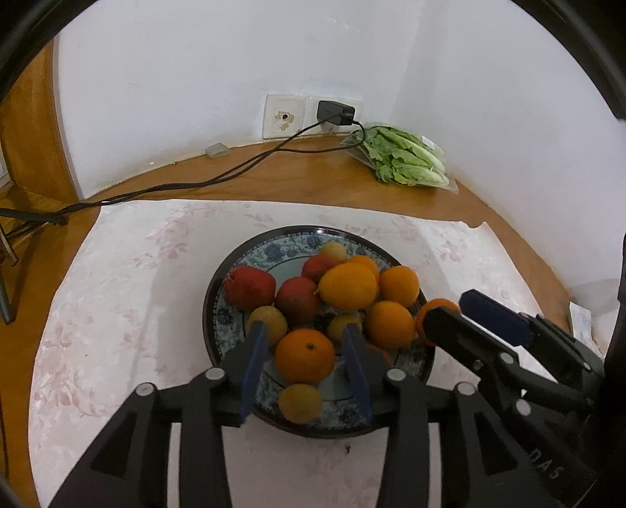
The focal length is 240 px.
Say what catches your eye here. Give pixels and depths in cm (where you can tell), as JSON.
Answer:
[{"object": "black charger cable", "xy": [196, 184]}, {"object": "pale flowered cloth", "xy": [136, 293], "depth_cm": 16.1}, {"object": "blue patterned plate", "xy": [273, 253], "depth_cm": 20.2}, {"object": "kiwi", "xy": [339, 324]}, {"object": "large orange", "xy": [347, 285], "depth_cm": 14.9}]

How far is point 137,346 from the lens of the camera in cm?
13.5

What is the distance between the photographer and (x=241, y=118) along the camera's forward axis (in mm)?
338

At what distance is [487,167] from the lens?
42.5 centimetres

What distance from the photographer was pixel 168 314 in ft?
0.515

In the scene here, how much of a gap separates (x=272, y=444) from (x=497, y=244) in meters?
0.421

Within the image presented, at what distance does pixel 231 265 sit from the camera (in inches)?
7.00

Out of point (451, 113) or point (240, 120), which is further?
point (451, 113)

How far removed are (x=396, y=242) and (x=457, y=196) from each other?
1.000 ft

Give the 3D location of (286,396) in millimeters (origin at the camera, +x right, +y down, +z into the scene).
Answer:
(-9, 68, 113)

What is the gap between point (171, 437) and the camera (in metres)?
0.103

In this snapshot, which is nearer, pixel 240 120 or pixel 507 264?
pixel 507 264

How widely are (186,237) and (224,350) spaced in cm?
12.5

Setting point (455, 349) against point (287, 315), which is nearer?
point (455, 349)

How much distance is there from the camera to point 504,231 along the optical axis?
0.391 meters

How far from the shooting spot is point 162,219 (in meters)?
0.220

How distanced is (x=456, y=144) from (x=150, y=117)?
65.1cm

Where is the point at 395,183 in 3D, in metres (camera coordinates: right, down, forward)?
(0.159, -0.146, 0.380)
